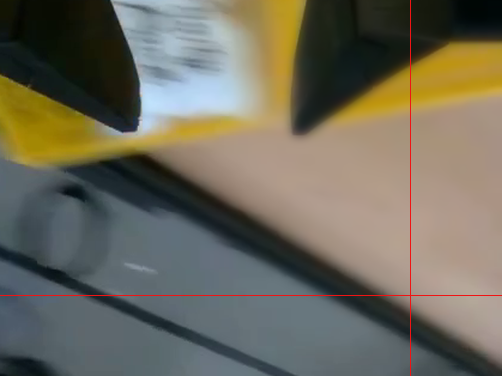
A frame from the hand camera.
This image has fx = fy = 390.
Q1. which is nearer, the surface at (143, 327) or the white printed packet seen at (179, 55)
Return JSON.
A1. {"estimate": "white printed packet seen at (179, 55)"}

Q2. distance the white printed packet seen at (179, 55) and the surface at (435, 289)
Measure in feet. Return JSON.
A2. {"estimate_ft": 1.0}

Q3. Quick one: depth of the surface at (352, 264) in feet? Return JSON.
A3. {"estimate_ft": 1.1}

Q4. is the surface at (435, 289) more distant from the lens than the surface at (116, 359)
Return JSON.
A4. {"estimate": false}

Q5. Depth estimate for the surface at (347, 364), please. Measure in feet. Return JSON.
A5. {"estimate_ft": 5.8}

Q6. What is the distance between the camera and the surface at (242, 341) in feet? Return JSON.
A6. {"estimate_ft": 5.5}

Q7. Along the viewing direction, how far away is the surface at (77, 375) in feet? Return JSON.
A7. {"estimate_ft": 5.8}

